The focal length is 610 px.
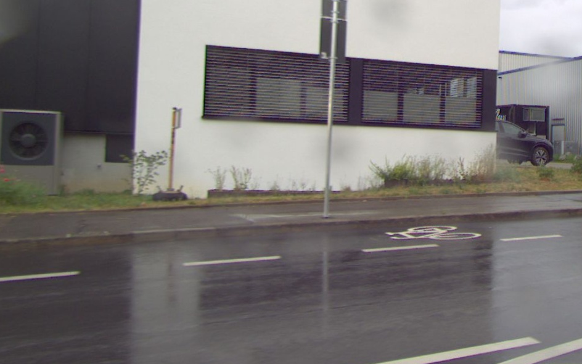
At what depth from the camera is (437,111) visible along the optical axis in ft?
51.9

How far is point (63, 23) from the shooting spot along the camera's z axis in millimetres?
14367

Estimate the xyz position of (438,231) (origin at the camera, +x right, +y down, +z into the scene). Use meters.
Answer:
(2.01, 0.66, 8.19)

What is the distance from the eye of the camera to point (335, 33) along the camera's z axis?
29.5ft

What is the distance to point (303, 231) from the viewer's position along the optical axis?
8679 mm

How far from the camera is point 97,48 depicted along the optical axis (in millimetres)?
14492

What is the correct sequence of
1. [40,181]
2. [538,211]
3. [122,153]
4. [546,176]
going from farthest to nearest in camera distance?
[546,176] > [122,153] > [40,181] > [538,211]

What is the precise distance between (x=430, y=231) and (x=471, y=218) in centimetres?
142

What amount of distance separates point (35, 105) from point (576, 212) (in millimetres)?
11510

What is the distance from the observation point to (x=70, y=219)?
339 inches

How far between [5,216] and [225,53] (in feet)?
22.7

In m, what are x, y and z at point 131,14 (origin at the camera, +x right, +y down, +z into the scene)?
(-3.59, -3.70, 14.52)

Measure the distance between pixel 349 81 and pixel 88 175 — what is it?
638 centimetres

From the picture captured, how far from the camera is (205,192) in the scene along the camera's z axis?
12549 millimetres

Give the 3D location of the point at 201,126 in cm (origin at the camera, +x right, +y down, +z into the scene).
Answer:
(-199, -126, 1458)

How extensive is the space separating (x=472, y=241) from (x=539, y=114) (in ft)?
71.0

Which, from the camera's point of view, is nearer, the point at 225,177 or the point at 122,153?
the point at 122,153

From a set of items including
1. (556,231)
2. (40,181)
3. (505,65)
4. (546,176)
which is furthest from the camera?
(505,65)

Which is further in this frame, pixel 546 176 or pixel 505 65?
pixel 505 65

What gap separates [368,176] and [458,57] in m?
4.68

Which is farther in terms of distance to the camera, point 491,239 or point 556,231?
point 491,239

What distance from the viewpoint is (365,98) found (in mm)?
15448

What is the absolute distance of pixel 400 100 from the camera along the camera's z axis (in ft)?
51.4
